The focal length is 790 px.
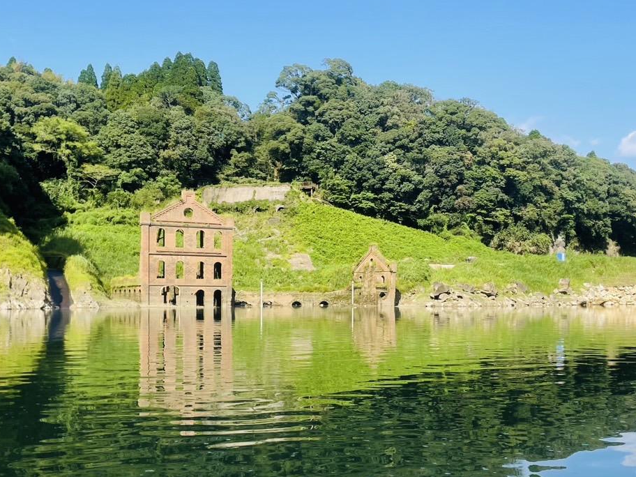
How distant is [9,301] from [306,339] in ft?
108

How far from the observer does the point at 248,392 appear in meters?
18.9

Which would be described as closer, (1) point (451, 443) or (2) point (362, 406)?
(1) point (451, 443)

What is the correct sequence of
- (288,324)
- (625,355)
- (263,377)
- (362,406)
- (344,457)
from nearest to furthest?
(344,457)
(362,406)
(263,377)
(625,355)
(288,324)

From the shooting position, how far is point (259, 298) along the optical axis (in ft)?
258

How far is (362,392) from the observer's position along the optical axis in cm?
1912

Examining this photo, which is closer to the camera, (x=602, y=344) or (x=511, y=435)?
(x=511, y=435)

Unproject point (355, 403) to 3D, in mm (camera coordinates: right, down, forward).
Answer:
(833, 3682, 17462)

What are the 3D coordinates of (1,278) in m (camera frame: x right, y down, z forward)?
(-23.64, 3.04, 59.71)

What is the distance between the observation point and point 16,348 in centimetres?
2974

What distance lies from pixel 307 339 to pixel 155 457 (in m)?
24.2

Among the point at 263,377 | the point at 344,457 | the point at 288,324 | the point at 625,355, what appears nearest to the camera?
the point at 344,457

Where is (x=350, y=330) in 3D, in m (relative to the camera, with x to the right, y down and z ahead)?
(1.78, 5.08, 43.18)

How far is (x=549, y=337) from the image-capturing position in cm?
3866

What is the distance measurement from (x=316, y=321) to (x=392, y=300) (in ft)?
78.7

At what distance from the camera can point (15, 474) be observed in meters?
11.3

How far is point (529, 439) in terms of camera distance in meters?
13.9

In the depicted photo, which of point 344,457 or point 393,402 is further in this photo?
point 393,402

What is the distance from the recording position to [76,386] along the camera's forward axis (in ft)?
65.4

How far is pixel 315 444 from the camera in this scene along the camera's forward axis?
13.1 meters

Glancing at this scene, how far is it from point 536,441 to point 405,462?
10.2 ft

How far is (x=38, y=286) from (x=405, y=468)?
55.1m

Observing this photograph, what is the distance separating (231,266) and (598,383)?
57.4m
